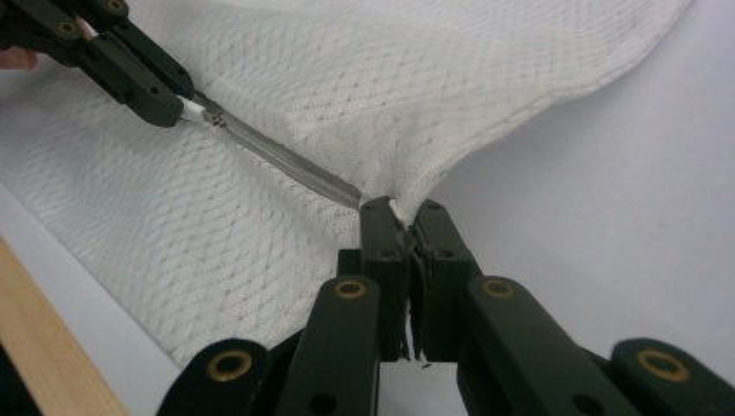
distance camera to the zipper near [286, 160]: 16.5 cm
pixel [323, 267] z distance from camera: 14.6 cm
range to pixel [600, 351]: 13.2 cm
